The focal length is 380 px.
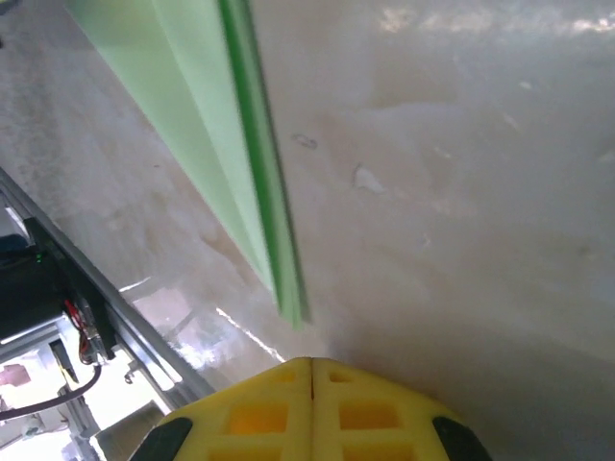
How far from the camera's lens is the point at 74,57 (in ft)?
0.492

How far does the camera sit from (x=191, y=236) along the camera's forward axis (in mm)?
130

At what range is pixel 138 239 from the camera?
0.172 m

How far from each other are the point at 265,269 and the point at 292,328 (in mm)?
19

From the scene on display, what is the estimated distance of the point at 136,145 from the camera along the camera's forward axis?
136 millimetres

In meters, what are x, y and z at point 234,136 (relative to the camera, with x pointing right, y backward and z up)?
(-0.018, -0.091, 0.024)

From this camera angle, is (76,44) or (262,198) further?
(76,44)

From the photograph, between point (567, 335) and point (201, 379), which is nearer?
point (567, 335)

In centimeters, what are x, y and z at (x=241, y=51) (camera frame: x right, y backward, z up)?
(-1.4, -7.9, 3.8)

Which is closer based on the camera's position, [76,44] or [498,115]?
[498,115]

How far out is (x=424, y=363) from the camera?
0.074 m

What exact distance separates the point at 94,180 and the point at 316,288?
0.154 meters

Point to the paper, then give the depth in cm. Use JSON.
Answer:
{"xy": [183, 115], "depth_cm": 10.6}

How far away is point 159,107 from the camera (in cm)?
11.4

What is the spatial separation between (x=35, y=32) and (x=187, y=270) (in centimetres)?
13.9

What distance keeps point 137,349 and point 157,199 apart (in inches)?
6.51

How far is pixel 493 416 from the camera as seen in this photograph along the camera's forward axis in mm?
67

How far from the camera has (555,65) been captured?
0.043 m
